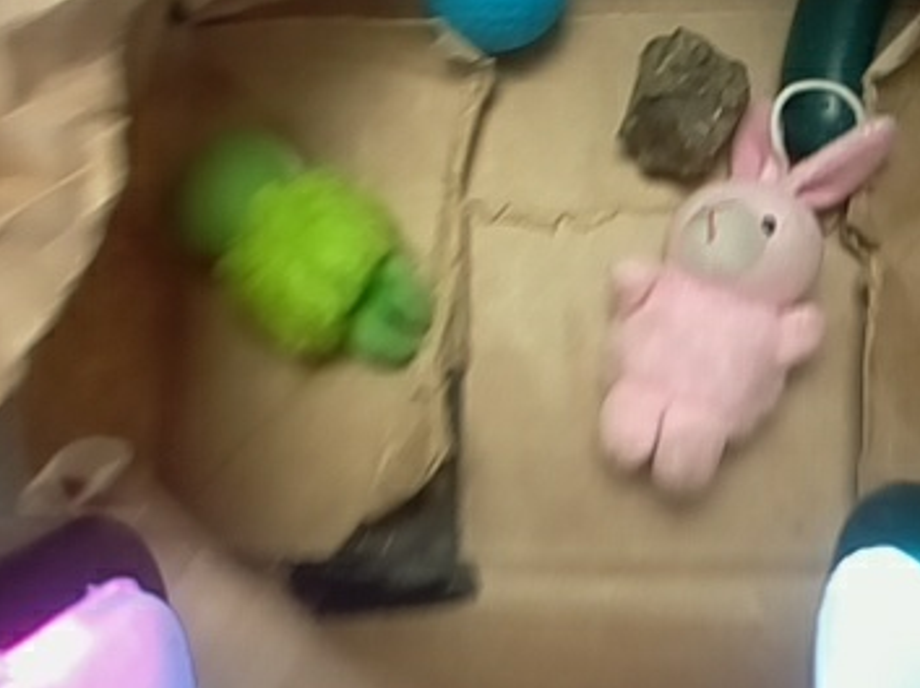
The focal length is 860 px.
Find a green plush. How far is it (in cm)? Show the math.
Location: (306, 259)
Endpoints: (191, 179), (420, 343)
Size in the image = sqrt((420 - 191)^2 + (343 - 179)^2) = 282 px
True size ≈ 7.4 cm
Depth = focal length * true size / size in the image = 860 * 7.4 / 282 = 22.6 cm
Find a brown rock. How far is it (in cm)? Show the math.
Location: (684, 108)
Endpoints: (662, 177), (708, 39)
Size in the image = sqrt((708 - 662)^2 + (177 - 39)^2) = 145 px
True size ≈ 3.8 cm
Depth = focal length * true size / size in the image = 860 * 3.8 / 145 = 22.5 cm
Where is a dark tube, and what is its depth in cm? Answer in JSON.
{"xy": [835, 14], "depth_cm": 22.9}
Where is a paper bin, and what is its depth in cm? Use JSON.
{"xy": [19, 149], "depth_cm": 15.3}
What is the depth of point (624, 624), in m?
0.221
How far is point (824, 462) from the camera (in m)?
0.223
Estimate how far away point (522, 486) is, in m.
0.230
